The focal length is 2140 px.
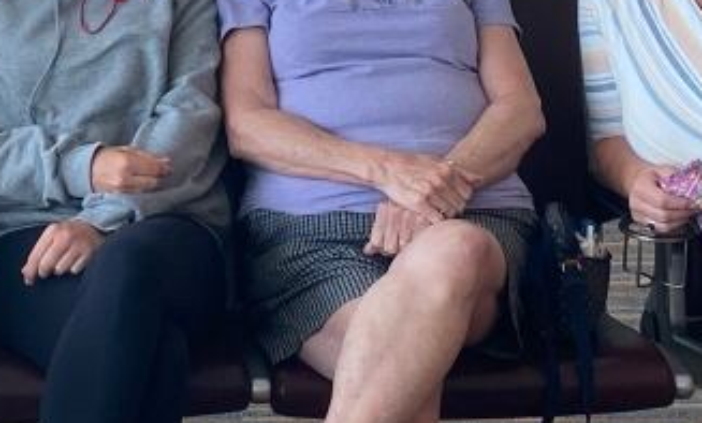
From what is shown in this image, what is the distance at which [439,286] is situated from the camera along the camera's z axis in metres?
2.81

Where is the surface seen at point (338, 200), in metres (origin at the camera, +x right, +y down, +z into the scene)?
(-0.02, -0.02, 3.08)

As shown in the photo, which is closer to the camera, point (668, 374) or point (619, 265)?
point (668, 374)

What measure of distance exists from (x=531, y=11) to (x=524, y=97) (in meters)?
0.25

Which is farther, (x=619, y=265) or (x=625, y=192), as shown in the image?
(x=619, y=265)

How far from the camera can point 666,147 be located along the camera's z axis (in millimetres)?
3149

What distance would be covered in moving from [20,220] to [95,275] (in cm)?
30

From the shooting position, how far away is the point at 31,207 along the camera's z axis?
3.04 metres

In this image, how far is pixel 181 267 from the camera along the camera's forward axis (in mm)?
2875

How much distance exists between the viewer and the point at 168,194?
303 cm

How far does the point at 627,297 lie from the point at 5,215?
7.18 feet

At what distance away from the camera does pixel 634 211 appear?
307 cm

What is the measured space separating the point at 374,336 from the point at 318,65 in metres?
0.57

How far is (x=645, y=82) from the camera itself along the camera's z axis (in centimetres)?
317

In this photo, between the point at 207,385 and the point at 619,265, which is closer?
the point at 207,385

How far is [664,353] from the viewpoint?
119 inches

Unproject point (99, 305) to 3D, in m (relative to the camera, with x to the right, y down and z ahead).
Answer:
(-0.32, 0.12, 2.73)

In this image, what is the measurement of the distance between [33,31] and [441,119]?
0.62 metres

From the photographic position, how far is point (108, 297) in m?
2.73

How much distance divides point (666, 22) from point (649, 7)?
39 mm

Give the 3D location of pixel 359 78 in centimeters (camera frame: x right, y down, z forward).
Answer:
(1, -20, 319)
